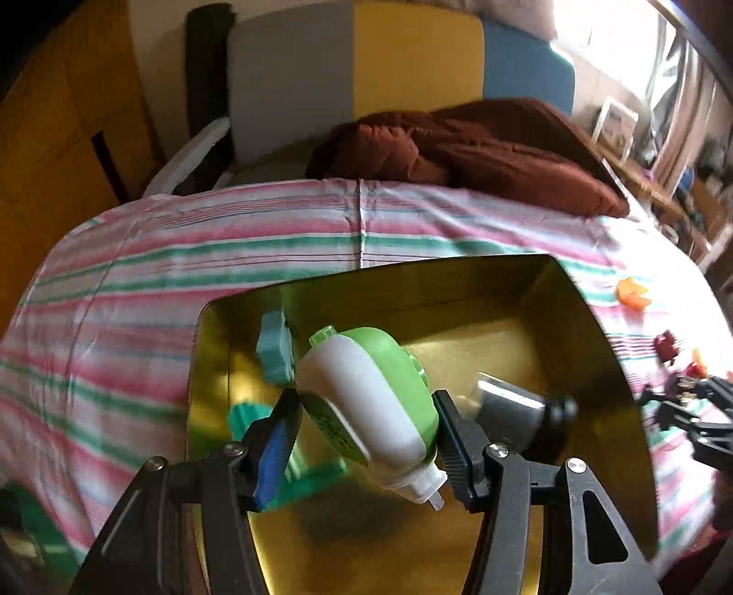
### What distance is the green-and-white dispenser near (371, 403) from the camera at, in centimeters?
8.7

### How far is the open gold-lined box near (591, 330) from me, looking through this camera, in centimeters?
16.4

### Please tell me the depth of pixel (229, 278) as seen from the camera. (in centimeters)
24.8

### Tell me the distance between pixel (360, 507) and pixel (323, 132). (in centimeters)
87.1

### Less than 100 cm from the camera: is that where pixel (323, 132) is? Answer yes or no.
Yes.

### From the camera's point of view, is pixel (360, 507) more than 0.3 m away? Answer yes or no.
No.

